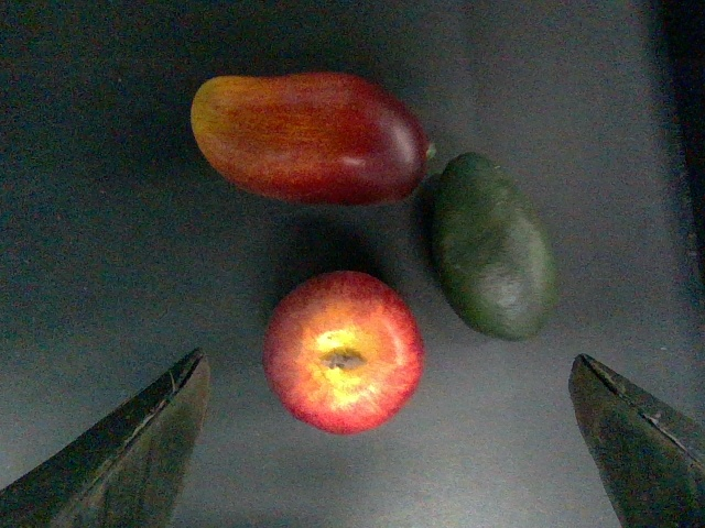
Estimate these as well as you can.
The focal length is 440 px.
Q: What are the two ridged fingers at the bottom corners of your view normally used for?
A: Gripping objects
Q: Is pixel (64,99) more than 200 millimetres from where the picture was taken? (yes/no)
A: Yes
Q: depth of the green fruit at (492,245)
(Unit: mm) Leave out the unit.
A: 200
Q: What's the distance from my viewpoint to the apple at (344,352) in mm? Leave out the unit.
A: 184
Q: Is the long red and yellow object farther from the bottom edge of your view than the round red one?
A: Yes, it is
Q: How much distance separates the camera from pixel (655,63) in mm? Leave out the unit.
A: 252
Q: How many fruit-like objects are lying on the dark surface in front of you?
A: Three
